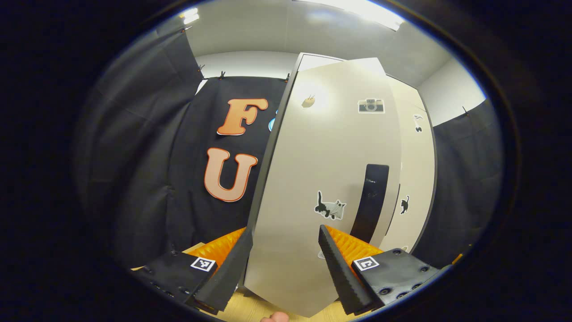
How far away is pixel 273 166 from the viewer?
0.305 metres

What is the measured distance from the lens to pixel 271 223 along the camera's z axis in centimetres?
27.8

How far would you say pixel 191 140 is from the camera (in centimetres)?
74.6

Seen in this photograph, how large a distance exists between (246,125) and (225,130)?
13.0 centimetres

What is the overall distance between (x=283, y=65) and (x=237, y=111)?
2.076 feet

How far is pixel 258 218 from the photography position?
28.8 cm

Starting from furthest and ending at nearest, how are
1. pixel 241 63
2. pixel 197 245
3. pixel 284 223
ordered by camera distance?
pixel 241 63, pixel 197 245, pixel 284 223

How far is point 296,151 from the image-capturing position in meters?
0.299

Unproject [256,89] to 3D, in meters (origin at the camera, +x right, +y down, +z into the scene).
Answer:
(-0.198, -0.593, 0.857)

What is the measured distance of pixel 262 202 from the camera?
0.966 ft

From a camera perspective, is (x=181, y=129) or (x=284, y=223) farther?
(x=181, y=129)

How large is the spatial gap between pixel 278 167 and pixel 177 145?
75.9 cm

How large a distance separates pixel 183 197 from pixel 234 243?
2.863 ft

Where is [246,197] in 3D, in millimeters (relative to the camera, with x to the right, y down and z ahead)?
(-216, 207, 746)

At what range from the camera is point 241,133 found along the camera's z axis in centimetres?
79.2

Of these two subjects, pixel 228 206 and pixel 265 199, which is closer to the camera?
pixel 265 199

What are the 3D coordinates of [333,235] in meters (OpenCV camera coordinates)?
(0.047, 0.079, 0.120)

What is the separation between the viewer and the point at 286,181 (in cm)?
29.0

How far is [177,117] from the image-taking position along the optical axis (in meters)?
0.663

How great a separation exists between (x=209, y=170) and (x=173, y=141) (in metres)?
0.321

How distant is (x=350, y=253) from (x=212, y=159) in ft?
2.764

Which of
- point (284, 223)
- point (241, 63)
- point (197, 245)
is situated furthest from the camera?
point (241, 63)
